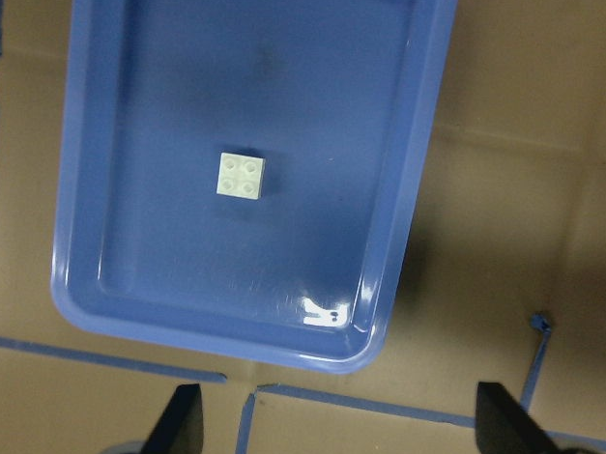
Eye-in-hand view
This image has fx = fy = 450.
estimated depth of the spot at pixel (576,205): 38.2 centimeters
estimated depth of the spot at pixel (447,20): 33.2 centimeters
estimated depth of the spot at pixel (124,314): 36.2 centimeters
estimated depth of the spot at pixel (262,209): 38.6 centimeters
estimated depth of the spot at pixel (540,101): 37.0 centimeters
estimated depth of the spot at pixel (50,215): 39.7 centimeters
